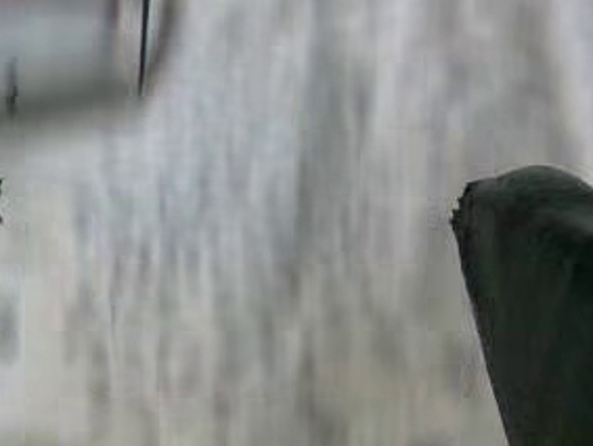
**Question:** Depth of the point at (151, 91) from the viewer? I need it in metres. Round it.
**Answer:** 0.20 m.

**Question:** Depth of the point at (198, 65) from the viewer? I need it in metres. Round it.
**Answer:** 0.21 m.

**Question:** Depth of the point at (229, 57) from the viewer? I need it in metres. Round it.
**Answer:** 0.21 m.

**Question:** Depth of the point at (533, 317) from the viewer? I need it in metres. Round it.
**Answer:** 0.09 m.

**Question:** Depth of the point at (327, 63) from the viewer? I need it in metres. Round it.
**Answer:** 0.21 m.

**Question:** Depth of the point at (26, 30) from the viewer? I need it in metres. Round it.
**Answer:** 0.18 m.

